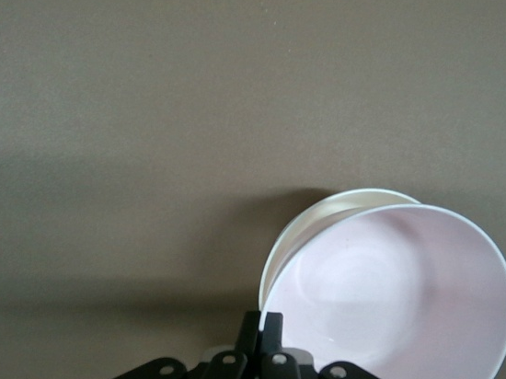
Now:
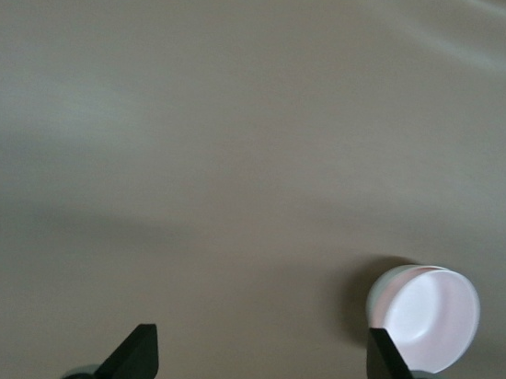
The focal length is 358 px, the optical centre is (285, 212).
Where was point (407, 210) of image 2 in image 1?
[314, 96]
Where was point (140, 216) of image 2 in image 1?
out of view
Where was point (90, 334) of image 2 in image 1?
out of view
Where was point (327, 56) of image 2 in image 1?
out of view
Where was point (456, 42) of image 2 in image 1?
out of view
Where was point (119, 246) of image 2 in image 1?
out of view
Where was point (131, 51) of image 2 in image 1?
out of view
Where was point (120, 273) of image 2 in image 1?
out of view
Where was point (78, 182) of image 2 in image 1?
out of view
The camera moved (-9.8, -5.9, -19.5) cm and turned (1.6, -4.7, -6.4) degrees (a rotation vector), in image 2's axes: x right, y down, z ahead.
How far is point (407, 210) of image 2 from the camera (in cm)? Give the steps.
Match in image 1: (314, 96)
Lens distortion: small
Corrected for the turn = (314, 96) rotated by (-1.6, 4.7, 6.4) degrees = (356, 111)
Shift in y = 111 - 210 = -99 px
Pixels from centre = 111 - 212 = -101 px
Depth = (focal length * move down - pixels from centre * move ahead) / shift = (358 * (-5.9) - (-101) * (-19.5)) / (-99) = (-2112.2 - 1969.5) / (-99) = -4081.7 / (-99) = 41.2 cm
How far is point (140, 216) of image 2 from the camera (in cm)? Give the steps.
Match in image 1: out of view, so can't triangulate
Estimated depth: about 38.4 cm
